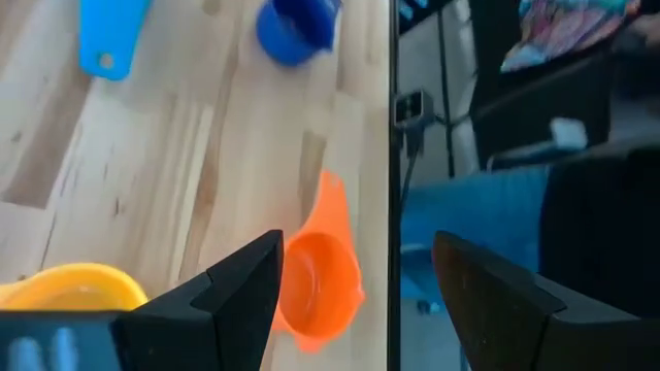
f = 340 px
With x counting up from the image's left edge, would assigning the orange cup near (322,294)'s x to the yellow cup near (80,287) by mistake give an x that is too large or too small?
Options: too small | too large
too large
If every pixel's x is replaced by image width minus x, does the orange cup near (322,294) then sit to the right or left of the yellow cup near (80,287)?
Options: right | left
left
